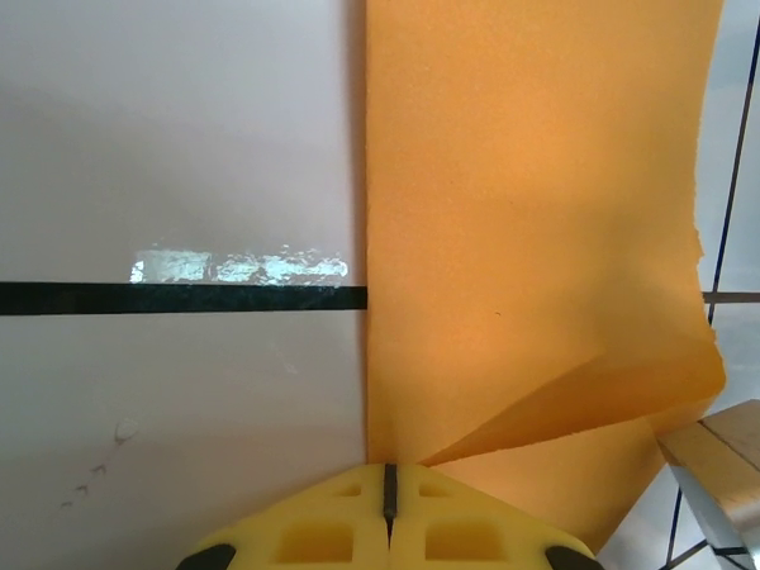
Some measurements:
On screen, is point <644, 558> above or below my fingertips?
Below.
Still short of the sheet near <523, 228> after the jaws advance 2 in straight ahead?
No.
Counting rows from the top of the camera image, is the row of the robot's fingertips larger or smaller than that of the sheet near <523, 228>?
Larger.
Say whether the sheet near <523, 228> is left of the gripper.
No.
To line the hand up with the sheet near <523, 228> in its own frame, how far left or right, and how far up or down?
Right by 1.1 in and up by 1.6 in.
